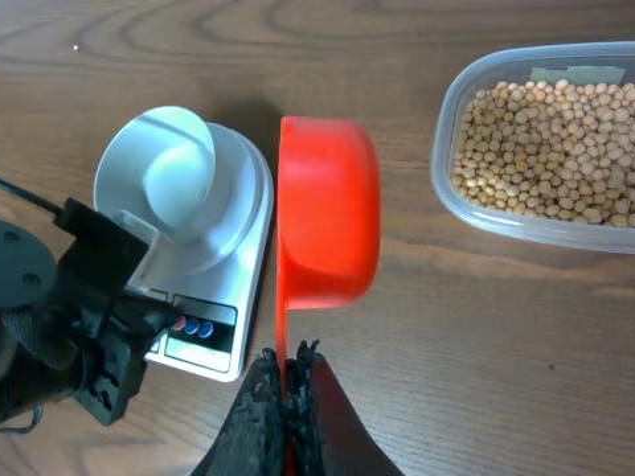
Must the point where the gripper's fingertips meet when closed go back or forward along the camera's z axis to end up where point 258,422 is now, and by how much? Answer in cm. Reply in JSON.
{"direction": "back", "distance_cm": 2.6}

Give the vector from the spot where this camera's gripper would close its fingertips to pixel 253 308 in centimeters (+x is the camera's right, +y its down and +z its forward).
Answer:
(-4.7, 2.7, 27.3)

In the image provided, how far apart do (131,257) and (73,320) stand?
0.054 metres

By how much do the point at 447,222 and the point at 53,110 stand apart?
49.5cm

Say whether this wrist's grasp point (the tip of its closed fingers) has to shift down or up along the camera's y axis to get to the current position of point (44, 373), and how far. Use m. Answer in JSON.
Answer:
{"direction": "down", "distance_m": 0.043}

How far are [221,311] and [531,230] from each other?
0.233 metres

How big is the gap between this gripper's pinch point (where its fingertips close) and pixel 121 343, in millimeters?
197

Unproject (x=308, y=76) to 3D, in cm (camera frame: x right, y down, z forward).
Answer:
(-0.9, -15.4, 40.9)

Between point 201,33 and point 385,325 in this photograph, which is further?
point 201,33

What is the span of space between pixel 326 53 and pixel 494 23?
5.66 inches

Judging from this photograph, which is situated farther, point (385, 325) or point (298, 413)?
point (385, 325)

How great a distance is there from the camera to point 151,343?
27.5 centimetres

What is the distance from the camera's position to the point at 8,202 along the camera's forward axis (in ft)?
1.649

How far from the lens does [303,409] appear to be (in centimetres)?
7.4

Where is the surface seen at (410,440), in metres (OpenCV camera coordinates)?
(0.065, 0.143, 0.310)

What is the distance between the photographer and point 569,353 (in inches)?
11.60

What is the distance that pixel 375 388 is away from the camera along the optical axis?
325 millimetres

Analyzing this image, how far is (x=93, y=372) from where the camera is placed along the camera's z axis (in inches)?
10.24

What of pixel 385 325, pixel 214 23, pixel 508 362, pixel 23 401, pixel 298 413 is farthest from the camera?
pixel 214 23

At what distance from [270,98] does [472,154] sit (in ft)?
0.694

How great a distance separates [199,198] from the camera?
36.5cm

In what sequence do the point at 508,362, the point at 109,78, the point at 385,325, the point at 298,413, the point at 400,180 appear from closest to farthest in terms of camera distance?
1. the point at 298,413
2. the point at 508,362
3. the point at 385,325
4. the point at 400,180
5. the point at 109,78

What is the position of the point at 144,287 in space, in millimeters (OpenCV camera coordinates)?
(-112, 32, 270)

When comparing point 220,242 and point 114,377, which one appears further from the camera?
point 220,242

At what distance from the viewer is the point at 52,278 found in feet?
0.609

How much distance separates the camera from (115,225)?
258 millimetres

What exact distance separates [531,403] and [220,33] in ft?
1.455
